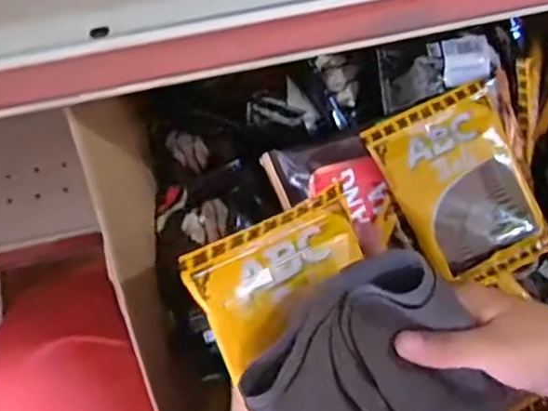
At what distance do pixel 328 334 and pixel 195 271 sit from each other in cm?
6.9

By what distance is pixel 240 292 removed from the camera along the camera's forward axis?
1.005 ft

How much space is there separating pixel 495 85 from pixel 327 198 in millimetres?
178

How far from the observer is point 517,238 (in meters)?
0.409

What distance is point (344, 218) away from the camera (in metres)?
0.339

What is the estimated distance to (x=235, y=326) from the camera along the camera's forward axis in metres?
0.303

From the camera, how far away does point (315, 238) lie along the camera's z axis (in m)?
0.327

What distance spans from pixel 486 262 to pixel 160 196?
9.52 inches

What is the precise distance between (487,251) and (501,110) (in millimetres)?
104

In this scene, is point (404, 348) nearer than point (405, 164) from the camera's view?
Yes

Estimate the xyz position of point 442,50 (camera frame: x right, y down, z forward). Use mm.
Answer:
(119, -110, 418)

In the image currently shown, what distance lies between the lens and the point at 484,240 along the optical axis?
0.407 metres

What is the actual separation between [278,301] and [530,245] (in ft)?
0.668

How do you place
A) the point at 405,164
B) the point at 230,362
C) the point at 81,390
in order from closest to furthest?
the point at 230,362
the point at 405,164
the point at 81,390

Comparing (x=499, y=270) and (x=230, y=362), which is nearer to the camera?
(x=230, y=362)

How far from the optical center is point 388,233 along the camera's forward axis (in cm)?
41.9

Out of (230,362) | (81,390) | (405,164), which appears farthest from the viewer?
(81,390)

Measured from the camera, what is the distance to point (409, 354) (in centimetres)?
31.4

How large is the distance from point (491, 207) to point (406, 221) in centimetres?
6.0

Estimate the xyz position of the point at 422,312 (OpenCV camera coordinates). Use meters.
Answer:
(0.077, 0.055, 0.314)

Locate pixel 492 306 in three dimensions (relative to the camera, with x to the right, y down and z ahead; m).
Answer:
(0.118, 0.055, 0.323)

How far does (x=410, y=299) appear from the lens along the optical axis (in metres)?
0.283
